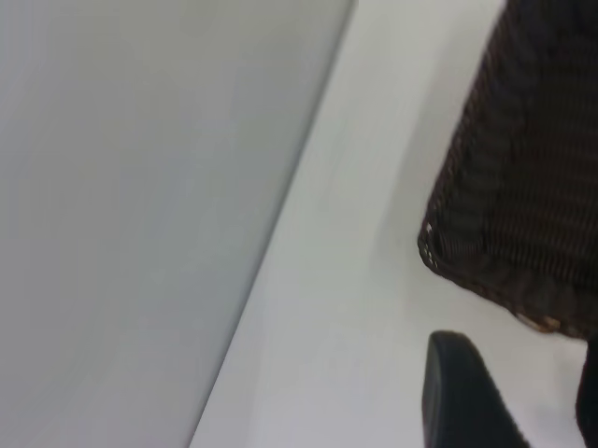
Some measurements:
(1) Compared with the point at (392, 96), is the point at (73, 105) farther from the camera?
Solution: no
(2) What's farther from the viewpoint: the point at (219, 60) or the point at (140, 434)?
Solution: the point at (140, 434)
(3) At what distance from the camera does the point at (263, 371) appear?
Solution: ~767 mm
